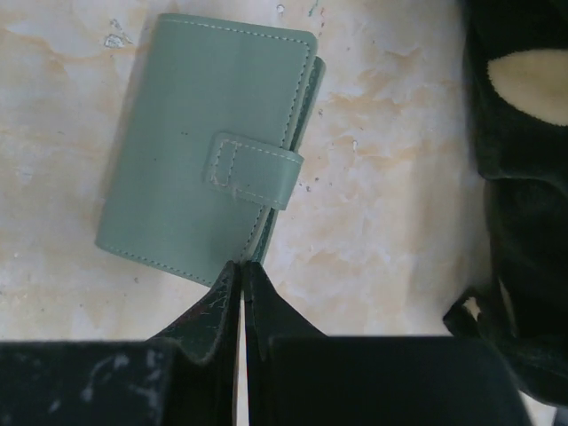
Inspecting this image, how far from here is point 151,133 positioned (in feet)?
0.517

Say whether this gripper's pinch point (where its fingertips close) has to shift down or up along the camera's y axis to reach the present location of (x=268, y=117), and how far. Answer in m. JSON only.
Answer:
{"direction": "up", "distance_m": 0.057}

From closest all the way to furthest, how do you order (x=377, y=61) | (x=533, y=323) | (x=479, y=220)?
1. (x=377, y=61)
2. (x=533, y=323)
3. (x=479, y=220)

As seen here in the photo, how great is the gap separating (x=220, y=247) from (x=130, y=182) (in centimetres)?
5.0

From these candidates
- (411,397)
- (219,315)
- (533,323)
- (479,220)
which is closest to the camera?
(411,397)

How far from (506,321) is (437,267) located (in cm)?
5.4

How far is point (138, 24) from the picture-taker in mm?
165

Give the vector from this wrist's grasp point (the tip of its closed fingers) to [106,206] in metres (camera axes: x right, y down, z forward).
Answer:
(-0.064, -0.024, 0.016)

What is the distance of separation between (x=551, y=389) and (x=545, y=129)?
15.1 cm

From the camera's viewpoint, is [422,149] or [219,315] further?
[422,149]

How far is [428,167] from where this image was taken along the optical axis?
0.261 meters

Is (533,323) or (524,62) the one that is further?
(533,323)

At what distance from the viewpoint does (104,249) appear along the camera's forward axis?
0.165 metres

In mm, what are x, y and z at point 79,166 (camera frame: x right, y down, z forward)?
(-91, -21, 164)

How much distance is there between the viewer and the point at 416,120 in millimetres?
249

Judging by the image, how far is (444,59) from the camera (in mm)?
251

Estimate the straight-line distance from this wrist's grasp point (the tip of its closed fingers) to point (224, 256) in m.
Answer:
0.009

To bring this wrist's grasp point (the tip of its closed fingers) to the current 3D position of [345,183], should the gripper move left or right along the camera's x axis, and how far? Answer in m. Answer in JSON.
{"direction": "right", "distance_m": 0.051}

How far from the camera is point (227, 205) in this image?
0.147 metres

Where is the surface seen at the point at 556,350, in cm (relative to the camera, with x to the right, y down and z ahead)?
(14.5, 7.3, 21.3)

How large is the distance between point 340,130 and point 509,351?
6.33 inches

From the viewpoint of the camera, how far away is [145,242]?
158 mm

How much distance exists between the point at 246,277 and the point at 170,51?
100mm

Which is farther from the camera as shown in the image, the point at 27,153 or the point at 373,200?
the point at 373,200

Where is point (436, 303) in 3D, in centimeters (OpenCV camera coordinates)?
(11.1, 6.6, 29.0)

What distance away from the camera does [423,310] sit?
0.936 feet

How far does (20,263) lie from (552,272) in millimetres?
286
